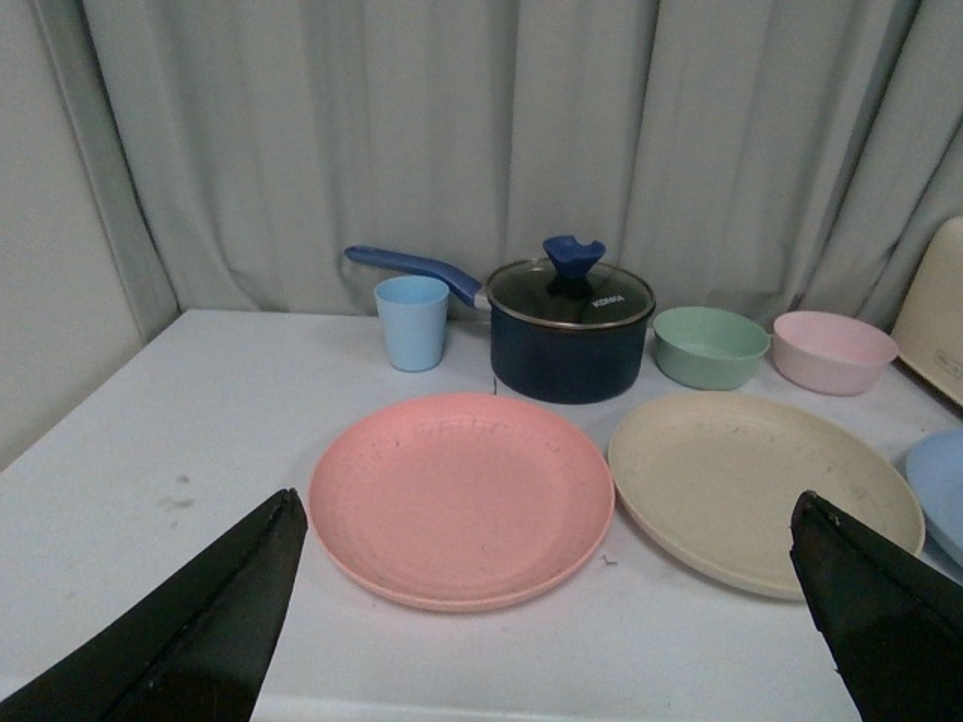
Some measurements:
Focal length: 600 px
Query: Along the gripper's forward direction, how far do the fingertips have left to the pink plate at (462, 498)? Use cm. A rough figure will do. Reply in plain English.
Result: The remaining forward travel before the fingers are even with the pink plate at (462, 498) is 28 centimetres.
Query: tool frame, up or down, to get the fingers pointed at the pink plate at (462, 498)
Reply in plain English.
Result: To aim directly at the pink plate at (462, 498), the end effector must shift, in its own frame, down.
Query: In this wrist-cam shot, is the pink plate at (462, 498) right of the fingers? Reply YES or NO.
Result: NO
